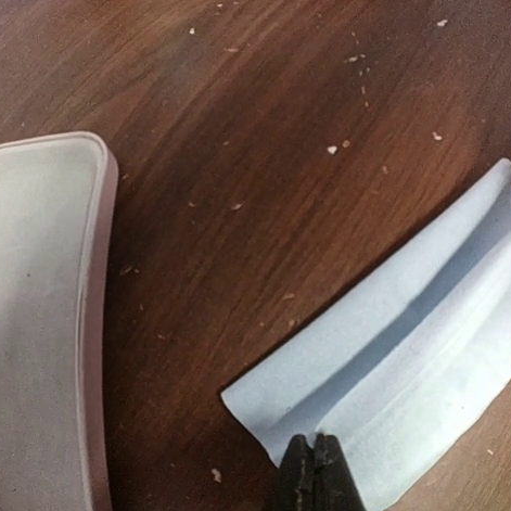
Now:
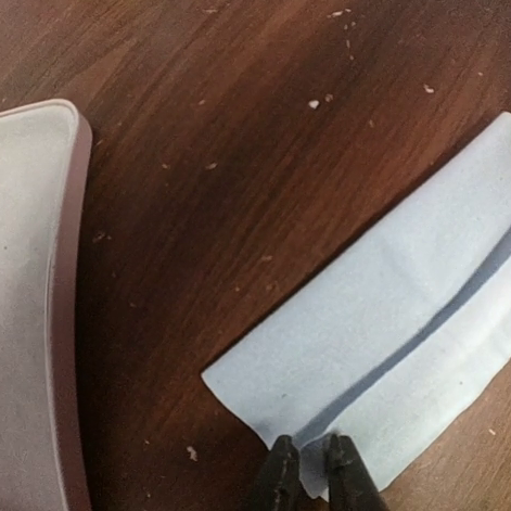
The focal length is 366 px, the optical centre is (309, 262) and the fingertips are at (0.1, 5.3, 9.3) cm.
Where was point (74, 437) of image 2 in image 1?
[101, 462]
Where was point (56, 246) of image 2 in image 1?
[88, 279]
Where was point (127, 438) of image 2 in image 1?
[152, 462]
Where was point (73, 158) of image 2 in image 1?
[102, 192]
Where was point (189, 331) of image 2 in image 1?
[215, 362]
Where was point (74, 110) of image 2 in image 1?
[102, 144]
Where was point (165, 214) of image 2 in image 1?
[192, 251]
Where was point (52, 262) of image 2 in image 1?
[84, 294]
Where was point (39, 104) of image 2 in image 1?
[65, 135]
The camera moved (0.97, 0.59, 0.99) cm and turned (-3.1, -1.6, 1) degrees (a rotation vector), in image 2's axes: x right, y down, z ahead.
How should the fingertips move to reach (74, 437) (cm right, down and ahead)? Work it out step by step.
In image 1: (101, 462)
Lens distortion: too large to triangulate
Depth by eye ≈ 9.1 cm
Right of the camera ≈ -7.5 cm
Down from the camera ≈ 5.6 cm
From the fingertips = (right, down, depth) − fingertips = (-7.5, 5.6, 9.1) − (0.1, 5.3, 9.3) = (-7.6, 0.3, -0.2) cm
Between the fingers? no
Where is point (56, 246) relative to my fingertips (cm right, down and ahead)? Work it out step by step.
In image 1: (88, 279)
Lens distortion: too large to triangulate
Depth by eye ≈ 9.2 cm
Right of the camera ≈ -7.6 cm
Down from the camera ≈ -0.5 cm
From the fingertips = (right, down, depth) − fingertips = (-7.6, -0.5, 9.2) − (0.1, 5.3, 9.3) = (-7.7, -5.8, -0.1) cm
Between the fingers? no
